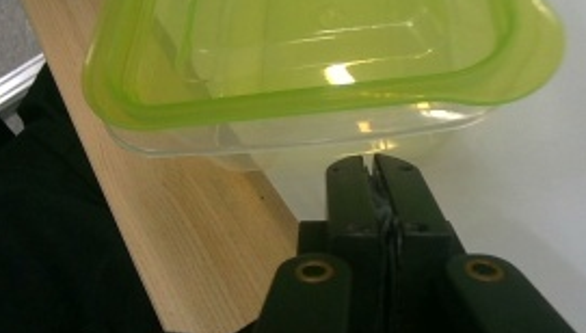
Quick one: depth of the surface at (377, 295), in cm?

It's 7.8 centimetres away.

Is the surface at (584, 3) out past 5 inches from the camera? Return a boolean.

true

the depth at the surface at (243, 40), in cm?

Around 19.3 centimetres.

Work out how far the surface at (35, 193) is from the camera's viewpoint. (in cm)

The surface at (35, 193) sits about 28.5 centimetres away.

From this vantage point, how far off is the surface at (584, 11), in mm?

The camera is 156 millimetres from the surface at (584, 11).

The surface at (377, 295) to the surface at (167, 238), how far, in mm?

Close to 114 millimetres.

